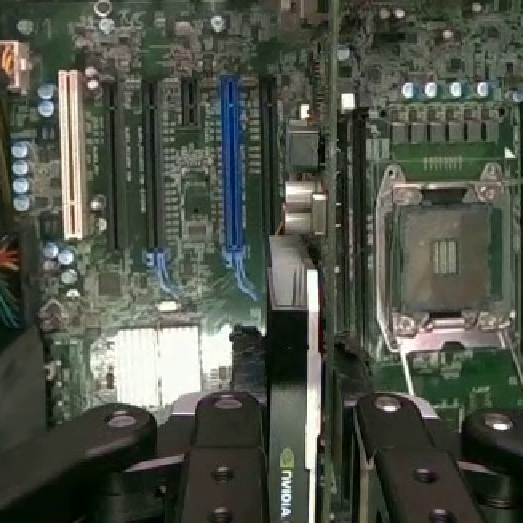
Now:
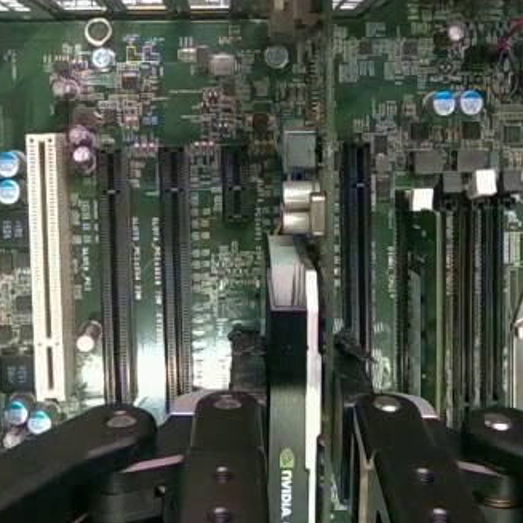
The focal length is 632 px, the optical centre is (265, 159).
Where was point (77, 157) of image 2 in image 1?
[90, 86]
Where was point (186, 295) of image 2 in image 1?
[160, 177]
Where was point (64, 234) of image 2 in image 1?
[82, 136]
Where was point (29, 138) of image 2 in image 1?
[60, 73]
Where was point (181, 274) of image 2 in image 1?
[157, 164]
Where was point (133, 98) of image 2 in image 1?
[125, 50]
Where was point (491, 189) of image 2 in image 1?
[351, 105]
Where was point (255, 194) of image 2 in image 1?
[203, 112]
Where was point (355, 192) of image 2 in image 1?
[267, 110]
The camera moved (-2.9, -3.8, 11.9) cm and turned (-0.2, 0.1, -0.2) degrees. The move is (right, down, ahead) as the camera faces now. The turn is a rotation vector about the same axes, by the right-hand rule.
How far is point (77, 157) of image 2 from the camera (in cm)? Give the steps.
Match in image 1: (90, 86)
Lens distortion: small
Corrected for the turn = (90, 86) rotated by (0.2, -0.1, 0.2) degrees = (89, 83)
Parallax in y = 83 - 157 = -74 px
Pixels from centre = 83 - 159 = -76 px
Depth = (focal length × move down - pixels from centre × move ahead) / parallax = (632 × (-3.8) - (-76) × 11.9) / (-74) = (-2401.6 - (-904.4)) / (-74) = -1497.2 / (-74) = 20.2 cm
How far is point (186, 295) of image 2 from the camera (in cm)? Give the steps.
Match in image 1: (160, 177)
Lens distortion: small
Corrected for the turn = (160, 177) rotated by (0.2, -0.1, 0.2) degrees = (159, 174)
Parallax in y = 174 - 295 = -121 px
Pixels from centre = 174 - 159 = 15 px
Depth = (focal length × move down - pixels from centre × move ahead) / parallax = (632 × (-3.8) - 15 × 11.9) / (-121) = (-2401.6 - 178.5) / (-121) = -2580.1 / (-121) = 21.3 cm
